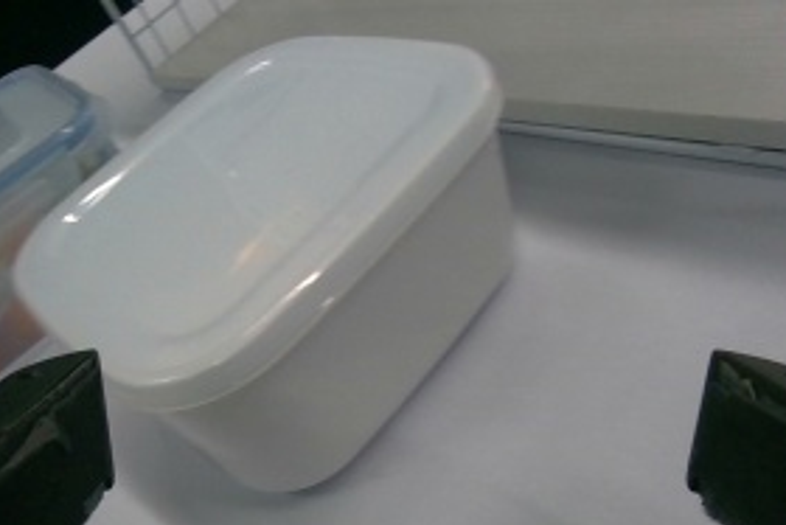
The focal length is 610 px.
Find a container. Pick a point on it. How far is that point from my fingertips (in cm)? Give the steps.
Where the fingertips would meet: at (392, 383), depth ≈ 11.2 cm
Container: at (259, 332), depth ≈ 12.5 cm
Forward = object depth - fingertip depth = 12.5 - 11.2 = 1.3 cm
Right of the fingertips ≈ -2.6 cm
Down from the fingertips ≈ -0.9 cm
Straight-line distance = sqrt(forward^2 + right^2 + down^2) = sqrt(1.3^2 + (-2.6)^2 + (-0.9)^2) = 3.0 cm
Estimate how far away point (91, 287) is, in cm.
16.1
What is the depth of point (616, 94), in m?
0.20
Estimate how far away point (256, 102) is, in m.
0.19
